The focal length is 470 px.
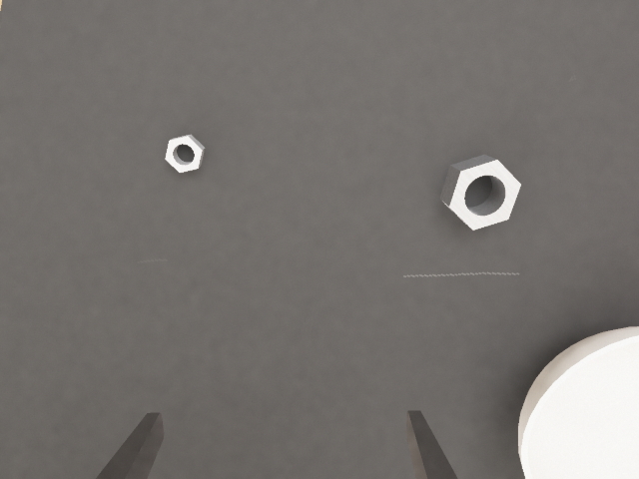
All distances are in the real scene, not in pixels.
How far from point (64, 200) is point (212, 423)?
0.414ft

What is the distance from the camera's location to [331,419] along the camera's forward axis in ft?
0.779

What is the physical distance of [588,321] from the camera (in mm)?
227

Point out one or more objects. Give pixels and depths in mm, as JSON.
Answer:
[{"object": "nut", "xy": [494, 202], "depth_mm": 197}, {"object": "bowl", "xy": [585, 411], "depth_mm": 240}]

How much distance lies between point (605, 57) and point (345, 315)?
151 millimetres

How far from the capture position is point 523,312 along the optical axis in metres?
0.223

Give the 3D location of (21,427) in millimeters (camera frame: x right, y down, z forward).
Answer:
(-144, 91, 228)

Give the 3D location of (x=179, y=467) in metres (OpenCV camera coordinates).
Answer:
(-0.072, 0.117, 0.242)

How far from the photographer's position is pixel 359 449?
0.245m

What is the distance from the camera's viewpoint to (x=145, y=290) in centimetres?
20.8

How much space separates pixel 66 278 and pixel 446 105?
0.580 ft

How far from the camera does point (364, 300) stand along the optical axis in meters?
0.216

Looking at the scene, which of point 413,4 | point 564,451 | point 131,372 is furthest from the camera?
point 564,451

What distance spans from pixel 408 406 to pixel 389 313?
0.178 ft

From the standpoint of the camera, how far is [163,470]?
0.242 metres

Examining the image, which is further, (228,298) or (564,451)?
(564,451)

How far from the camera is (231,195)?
19.6 cm

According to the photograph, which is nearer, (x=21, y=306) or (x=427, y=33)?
(x=427, y=33)
